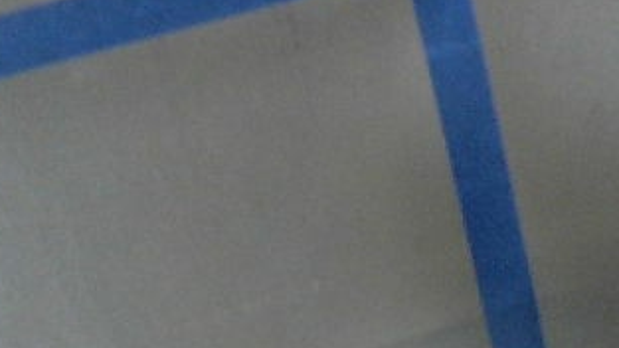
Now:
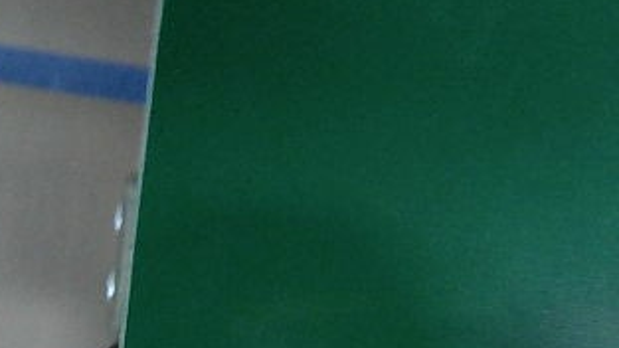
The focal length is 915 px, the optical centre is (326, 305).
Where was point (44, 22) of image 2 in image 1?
out of view
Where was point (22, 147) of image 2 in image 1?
out of view
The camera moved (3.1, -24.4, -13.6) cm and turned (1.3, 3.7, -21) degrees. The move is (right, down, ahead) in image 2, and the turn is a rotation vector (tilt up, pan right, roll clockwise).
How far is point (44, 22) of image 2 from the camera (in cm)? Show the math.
In image 1: out of view, so can't triangulate
Depth by eye ≈ 25.1 cm
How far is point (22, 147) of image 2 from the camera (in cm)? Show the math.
In image 1: out of view, so can't triangulate
Depth by eye ≈ 25.6 cm
